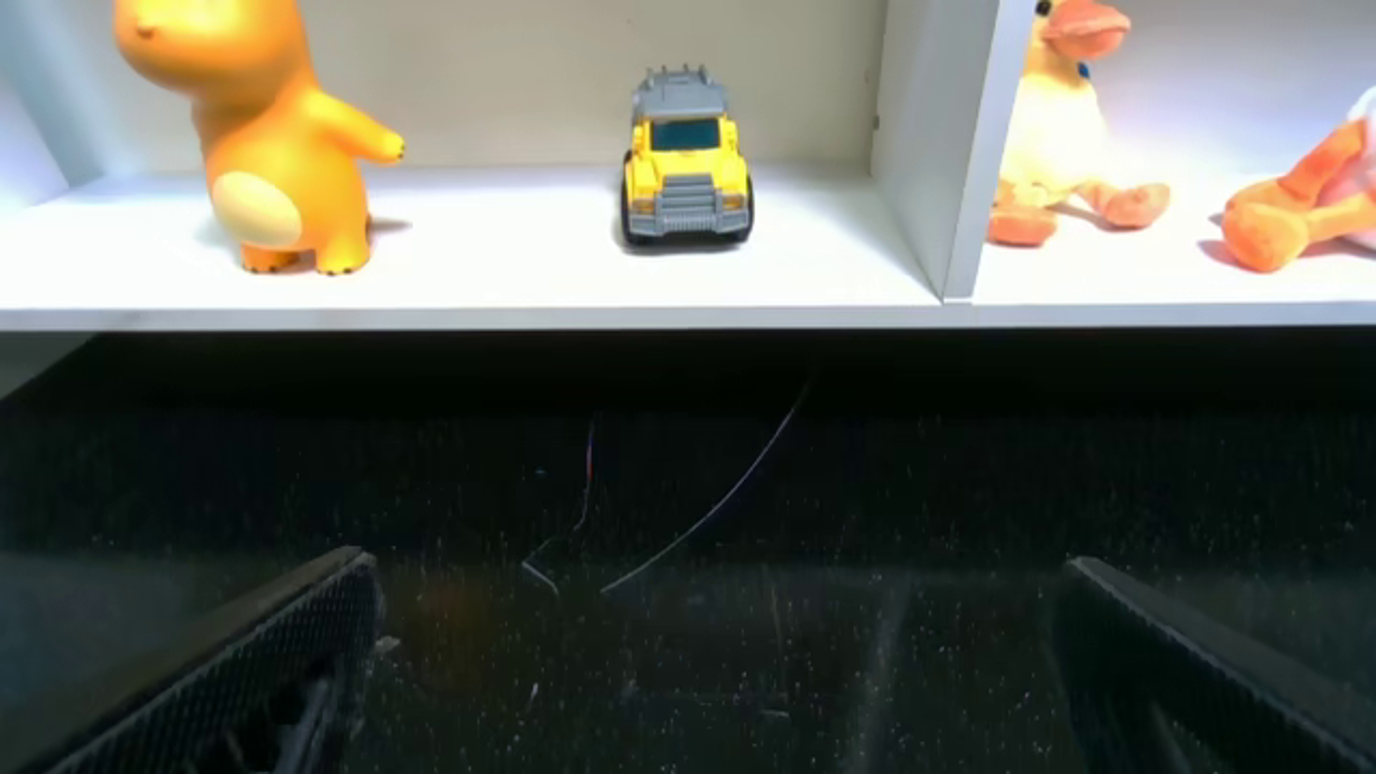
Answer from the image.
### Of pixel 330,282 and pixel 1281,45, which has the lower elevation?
pixel 330,282

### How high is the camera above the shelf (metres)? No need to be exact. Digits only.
0.14

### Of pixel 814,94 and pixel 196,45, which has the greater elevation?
pixel 196,45

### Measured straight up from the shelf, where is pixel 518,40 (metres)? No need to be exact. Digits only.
0.07

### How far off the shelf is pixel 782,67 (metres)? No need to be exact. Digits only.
0.05

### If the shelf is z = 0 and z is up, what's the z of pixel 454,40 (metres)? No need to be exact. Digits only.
0.08

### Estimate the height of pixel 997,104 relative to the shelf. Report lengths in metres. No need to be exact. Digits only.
0.08

